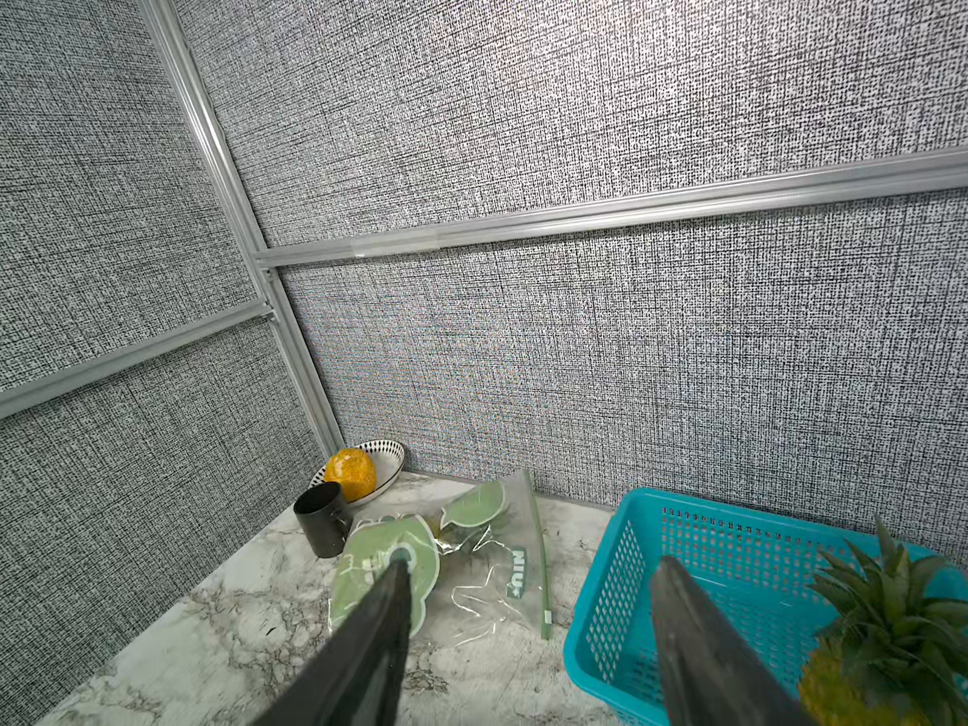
The camera is separated from the pineapple at (889, 659) by 11.2 inches.
For the TCP to aim directly at the pineapple at (889, 659), the required in-plane correction is 9.8 inches to the right and 8.6 inches down.
